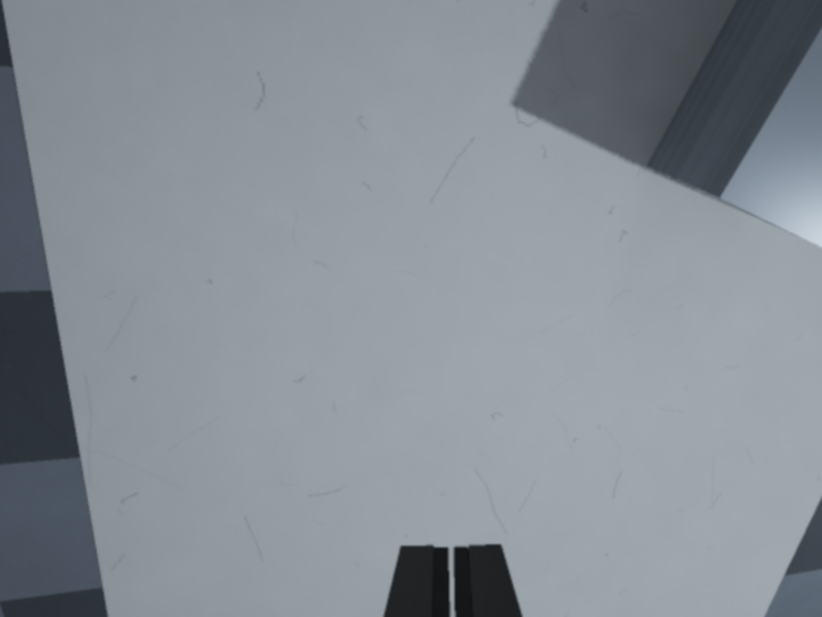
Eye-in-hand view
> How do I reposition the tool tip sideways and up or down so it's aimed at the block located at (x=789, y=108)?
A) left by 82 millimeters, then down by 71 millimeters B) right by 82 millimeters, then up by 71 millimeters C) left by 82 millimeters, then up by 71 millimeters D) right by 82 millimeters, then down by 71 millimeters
B)
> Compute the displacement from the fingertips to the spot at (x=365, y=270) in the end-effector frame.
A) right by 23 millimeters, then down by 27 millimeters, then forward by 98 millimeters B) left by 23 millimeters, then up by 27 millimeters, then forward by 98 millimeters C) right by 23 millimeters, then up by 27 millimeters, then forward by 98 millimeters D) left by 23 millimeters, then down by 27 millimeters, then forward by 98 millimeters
B)
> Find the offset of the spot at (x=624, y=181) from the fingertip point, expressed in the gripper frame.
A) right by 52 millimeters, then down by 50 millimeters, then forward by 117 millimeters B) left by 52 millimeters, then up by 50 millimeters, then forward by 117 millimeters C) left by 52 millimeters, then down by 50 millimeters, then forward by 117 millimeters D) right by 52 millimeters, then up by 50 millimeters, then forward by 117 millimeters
D)
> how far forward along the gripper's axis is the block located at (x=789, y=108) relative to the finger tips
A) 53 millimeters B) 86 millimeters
B)
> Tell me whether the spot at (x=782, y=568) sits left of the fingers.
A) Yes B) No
B)
